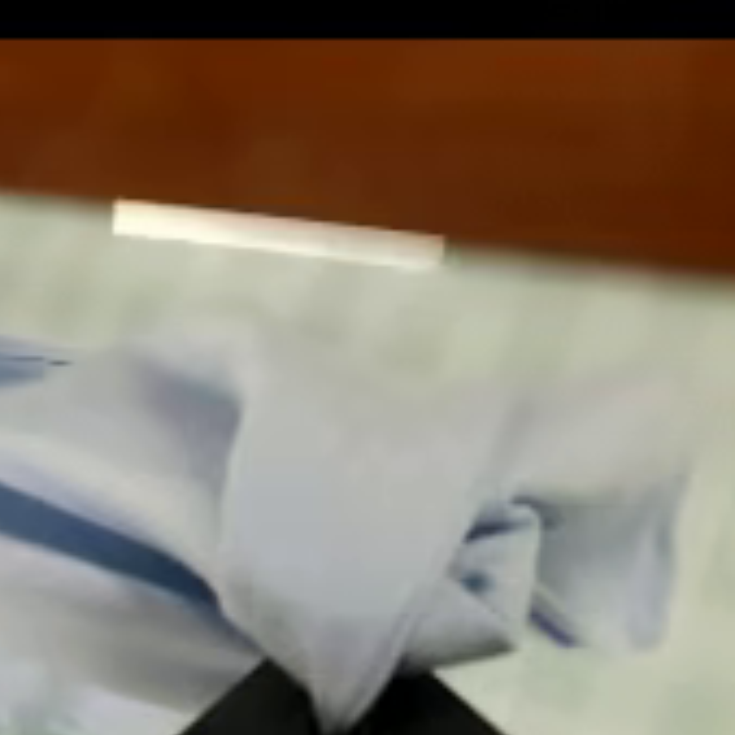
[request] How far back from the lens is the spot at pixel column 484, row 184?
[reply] Approx. 65 cm
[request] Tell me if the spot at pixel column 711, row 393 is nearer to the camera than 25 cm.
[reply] No
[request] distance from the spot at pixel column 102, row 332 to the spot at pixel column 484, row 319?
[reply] Approx. 31 cm
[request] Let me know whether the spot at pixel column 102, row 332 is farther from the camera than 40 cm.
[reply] Yes
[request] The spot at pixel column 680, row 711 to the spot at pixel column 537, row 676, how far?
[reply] Approx. 8 cm
